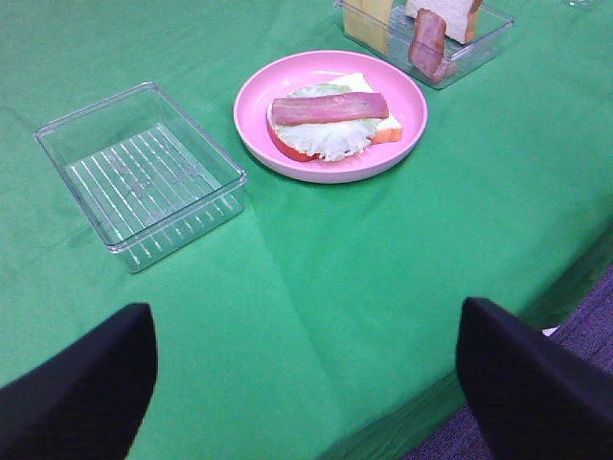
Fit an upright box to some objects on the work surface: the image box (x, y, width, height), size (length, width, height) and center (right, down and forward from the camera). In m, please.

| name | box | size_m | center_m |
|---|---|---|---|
| clear plastic tray | [34, 82, 212, 190] | [0.191, 0.133, 0.049] | [-0.161, -0.060, 0.468] |

